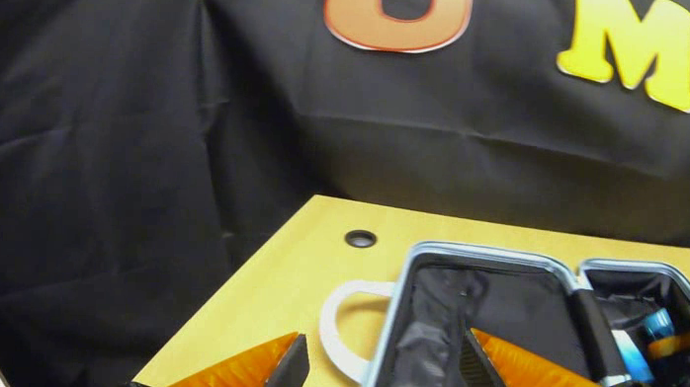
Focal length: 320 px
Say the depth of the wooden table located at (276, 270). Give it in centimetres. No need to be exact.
40 centimetres
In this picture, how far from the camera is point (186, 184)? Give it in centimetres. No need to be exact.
57 centimetres
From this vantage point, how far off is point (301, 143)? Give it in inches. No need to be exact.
24 inches
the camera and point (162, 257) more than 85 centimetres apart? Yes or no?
No
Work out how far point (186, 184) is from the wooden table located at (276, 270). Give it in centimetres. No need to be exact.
31 centimetres
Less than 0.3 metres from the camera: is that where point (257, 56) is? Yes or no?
No
